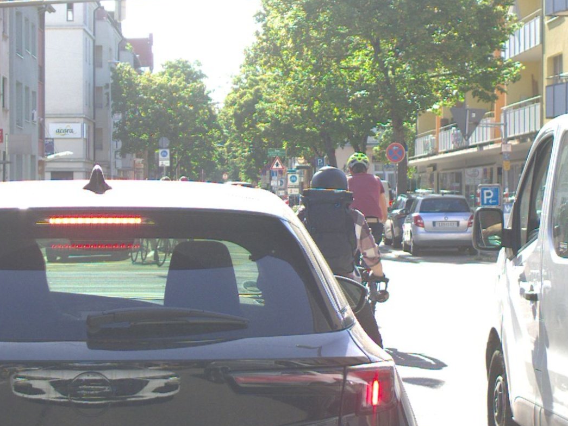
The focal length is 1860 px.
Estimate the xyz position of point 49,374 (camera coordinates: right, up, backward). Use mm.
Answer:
(-566, -386, -4484)

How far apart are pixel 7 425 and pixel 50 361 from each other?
19 centimetres

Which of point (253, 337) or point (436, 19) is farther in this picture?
point (436, 19)

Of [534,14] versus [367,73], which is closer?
[367,73]

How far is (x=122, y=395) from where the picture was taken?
4.52 meters

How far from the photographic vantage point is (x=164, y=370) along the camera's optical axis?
15.0ft

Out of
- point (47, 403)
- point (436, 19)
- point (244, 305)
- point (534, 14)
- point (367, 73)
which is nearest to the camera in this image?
point (47, 403)

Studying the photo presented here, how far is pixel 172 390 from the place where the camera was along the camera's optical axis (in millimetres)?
4457

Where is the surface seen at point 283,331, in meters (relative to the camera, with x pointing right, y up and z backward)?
(0.00, -0.30, -4.78)

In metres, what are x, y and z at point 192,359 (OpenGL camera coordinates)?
(-0.22, -0.36, -4.54)

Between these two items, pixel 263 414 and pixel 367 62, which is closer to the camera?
pixel 263 414

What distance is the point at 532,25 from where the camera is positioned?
57687 mm

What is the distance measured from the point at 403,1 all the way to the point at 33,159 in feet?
88.4

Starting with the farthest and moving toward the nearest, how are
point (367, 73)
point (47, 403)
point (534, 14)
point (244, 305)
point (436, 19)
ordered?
point (534, 14), point (367, 73), point (436, 19), point (244, 305), point (47, 403)

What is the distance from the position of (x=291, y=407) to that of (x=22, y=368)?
0.66m

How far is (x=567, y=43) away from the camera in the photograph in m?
58.8

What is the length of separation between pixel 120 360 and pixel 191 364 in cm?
18

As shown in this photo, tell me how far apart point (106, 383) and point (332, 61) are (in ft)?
179

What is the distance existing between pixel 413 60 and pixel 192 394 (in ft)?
168

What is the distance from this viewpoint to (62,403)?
4.48 m

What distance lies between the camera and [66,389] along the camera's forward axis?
14.6 ft

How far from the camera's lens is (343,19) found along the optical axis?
5577 cm

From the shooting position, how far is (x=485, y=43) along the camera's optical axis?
5593 cm
